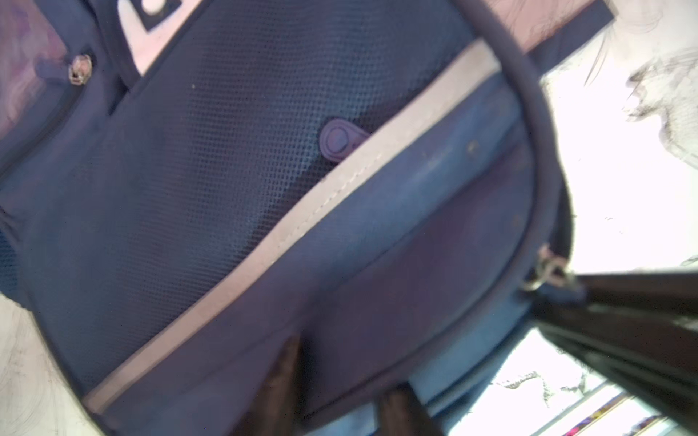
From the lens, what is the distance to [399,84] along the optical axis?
2.85 inches

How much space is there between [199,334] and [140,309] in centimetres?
3.7

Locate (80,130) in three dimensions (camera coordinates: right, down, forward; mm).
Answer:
(-138, -42, 132)

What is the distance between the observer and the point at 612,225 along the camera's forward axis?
0.209 metres

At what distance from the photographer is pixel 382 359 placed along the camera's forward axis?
0.223 ft

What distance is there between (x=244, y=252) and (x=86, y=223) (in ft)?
0.334

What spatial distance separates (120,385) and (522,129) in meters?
0.191

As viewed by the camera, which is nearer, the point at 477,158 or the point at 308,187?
the point at 477,158

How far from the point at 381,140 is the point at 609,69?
27.2cm

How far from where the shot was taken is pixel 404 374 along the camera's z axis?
0.209 ft

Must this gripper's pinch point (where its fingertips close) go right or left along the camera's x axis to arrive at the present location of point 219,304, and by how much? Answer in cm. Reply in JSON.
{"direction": "left", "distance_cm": 4.6}

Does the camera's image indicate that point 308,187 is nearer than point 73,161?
Yes

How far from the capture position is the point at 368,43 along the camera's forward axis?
0.073 meters

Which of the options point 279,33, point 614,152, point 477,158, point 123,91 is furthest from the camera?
point 614,152

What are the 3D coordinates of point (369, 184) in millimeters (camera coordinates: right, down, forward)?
(11, -8, 75)

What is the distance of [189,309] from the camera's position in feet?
0.344

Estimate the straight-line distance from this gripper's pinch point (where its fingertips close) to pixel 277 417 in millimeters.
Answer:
43

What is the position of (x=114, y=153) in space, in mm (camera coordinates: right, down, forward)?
(-108, -27, 119)

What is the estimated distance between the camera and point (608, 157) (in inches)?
8.19

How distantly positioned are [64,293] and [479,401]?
308 mm

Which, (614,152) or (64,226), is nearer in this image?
(64,226)

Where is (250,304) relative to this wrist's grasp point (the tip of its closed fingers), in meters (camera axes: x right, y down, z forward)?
(-0.032, -0.018, 0.001)

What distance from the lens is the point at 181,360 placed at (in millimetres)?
108

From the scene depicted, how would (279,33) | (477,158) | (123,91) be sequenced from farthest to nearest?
1. (123,91)
2. (279,33)
3. (477,158)

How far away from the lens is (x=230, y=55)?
9.6 cm

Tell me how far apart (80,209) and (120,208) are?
3.3 cm

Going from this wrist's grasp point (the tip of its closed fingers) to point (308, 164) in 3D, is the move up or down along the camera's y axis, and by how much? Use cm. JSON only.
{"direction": "up", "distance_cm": 6.7}
